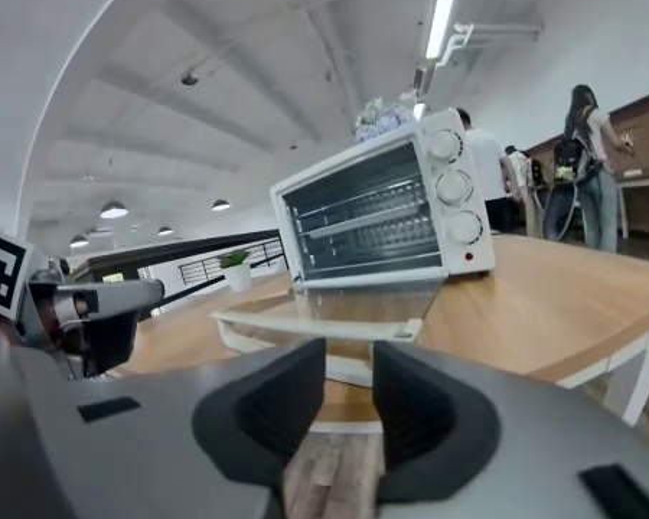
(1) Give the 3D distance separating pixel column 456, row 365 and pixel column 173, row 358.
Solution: About 44 cm, straight-line.
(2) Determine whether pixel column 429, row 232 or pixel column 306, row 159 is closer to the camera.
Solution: Pixel column 429, row 232 sits closer.
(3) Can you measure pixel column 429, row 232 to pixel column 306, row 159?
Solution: Roughly 647 cm.
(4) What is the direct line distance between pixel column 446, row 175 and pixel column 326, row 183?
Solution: Straight line: 24 cm.
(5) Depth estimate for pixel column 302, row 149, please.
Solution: About 600 cm from the camera.
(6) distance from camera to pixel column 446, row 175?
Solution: I'd estimate 27 cm.
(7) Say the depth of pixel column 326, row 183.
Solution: About 44 cm from the camera.
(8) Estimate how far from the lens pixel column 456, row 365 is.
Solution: Maybe 8 cm.
